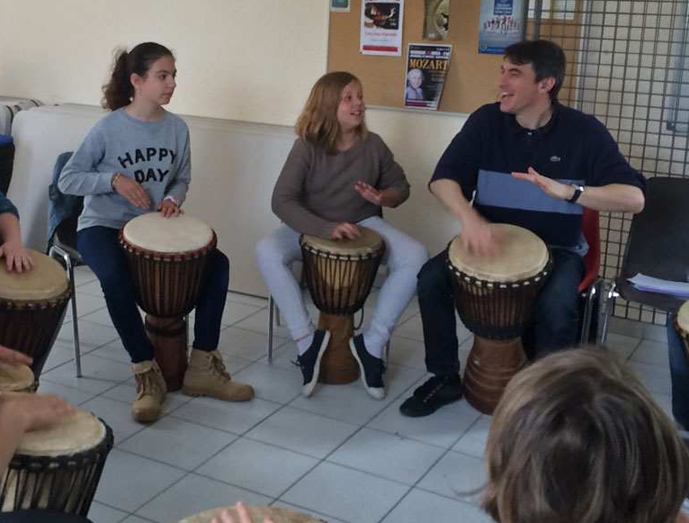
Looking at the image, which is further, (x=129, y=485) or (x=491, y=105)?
(x=491, y=105)

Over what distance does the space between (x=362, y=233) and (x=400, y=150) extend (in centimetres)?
90

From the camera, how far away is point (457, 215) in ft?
10.5

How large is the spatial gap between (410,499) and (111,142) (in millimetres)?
1650

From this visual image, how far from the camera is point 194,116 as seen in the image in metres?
4.58

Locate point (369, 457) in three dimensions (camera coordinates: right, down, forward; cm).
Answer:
(7, 59, 293)

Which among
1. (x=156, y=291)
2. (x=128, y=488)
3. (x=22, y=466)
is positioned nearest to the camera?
(x=22, y=466)

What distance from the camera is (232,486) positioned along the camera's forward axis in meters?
2.70

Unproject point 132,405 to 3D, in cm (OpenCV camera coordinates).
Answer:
(-71, 48, 319)

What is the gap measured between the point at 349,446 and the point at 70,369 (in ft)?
3.72

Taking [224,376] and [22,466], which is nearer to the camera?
[22,466]

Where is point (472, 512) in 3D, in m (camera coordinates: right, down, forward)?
(0.35, 0.68, 2.64)

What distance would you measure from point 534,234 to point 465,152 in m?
0.38

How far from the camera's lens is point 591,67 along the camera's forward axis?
3784 mm

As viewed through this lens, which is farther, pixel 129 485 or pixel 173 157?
pixel 173 157

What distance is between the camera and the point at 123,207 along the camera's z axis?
11.1 feet

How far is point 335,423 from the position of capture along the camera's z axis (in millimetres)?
3155

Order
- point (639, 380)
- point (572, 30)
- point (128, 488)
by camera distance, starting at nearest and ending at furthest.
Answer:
1. point (639, 380)
2. point (128, 488)
3. point (572, 30)

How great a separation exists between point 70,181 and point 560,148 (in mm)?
1694

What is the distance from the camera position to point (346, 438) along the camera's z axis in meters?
3.05

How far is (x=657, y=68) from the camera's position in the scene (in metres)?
3.67

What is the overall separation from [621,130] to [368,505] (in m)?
1.96

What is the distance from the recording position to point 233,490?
2.69 metres
